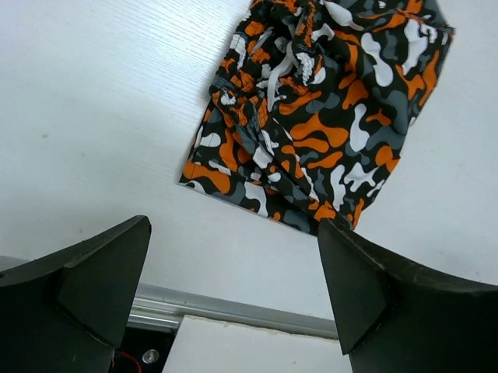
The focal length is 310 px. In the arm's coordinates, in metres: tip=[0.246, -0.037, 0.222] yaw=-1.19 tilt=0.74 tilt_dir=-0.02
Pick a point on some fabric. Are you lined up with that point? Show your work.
Fabric: pixel (322, 85)
Where the gripper would land, going straight down: (178, 167)
Offset right in the picture ≈ 0.148 m
Offset up in the picture ≈ 0.088 m
Picture right, in the arm's axes = (cos(yaw), sin(yaw)) = (cos(-1.19), sin(-1.19)) = (0.372, -0.928)
Picture up, in the arm's axes = (-sin(yaw), cos(yaw)) = (0.928, 0.372)
Move = offset right · picture right + offset up · picture up = 0.148 · (0.372, -0.928) + 0.088 · (0.928, 0.372) = (0.137, -0.105) m
Target = tip + move = (0.246, -0.037) + (0.137, -0.105) = (0.383, -0.142) m
Length of the move = √(0.137² + (-0.105)²) = 0.173 m
Lined up (within 0.02 m)? 0.173 ≥ 0.02, so no
